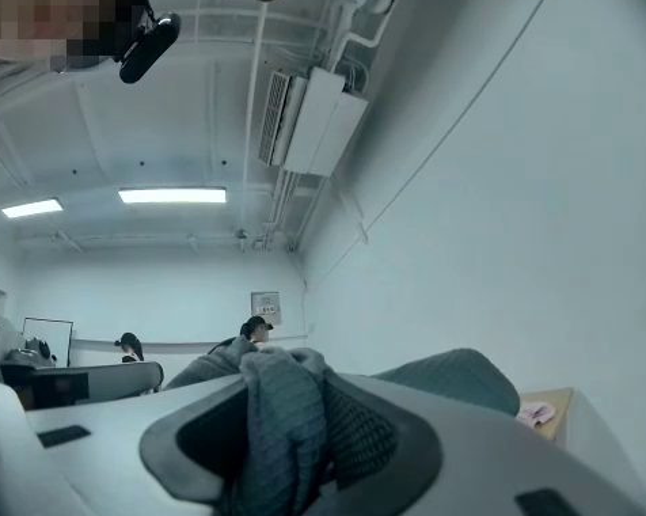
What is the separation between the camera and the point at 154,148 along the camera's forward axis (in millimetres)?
1827

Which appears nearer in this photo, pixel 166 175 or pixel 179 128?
pixel 179 128

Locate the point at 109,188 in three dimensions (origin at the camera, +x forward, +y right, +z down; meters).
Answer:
(1.846, -2.870, -1.037)

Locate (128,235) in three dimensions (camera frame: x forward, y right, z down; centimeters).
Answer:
(239.4, -306.7, -41.2)

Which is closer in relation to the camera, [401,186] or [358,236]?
[401,186]

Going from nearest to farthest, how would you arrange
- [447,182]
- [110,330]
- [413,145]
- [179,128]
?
1. [447,182]
2. [413,145]
3. [179,128]
4. [110,330]

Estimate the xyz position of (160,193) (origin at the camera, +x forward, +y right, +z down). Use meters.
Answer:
(1.761, -1.725, -0.736)

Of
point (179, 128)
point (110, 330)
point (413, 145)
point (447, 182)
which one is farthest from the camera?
point (110, 330)

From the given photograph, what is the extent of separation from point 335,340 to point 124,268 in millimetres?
3588

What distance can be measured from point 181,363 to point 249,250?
2.166 metres

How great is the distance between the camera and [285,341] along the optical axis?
3.031 m

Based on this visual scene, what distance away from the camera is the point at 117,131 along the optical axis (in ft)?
4.755

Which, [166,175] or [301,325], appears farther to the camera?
[301,325]

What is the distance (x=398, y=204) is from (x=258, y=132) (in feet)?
5.740

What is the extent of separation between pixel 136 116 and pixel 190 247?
220.1cm

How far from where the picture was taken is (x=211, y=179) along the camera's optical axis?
2409mm

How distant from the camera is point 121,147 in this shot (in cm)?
161.5

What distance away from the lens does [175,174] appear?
7.263 ft

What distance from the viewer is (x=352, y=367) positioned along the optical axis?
6.733 feet

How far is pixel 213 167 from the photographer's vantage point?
232.4cm

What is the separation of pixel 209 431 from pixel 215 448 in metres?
0.011

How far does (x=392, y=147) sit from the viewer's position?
1603mm

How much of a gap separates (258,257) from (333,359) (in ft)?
6.876
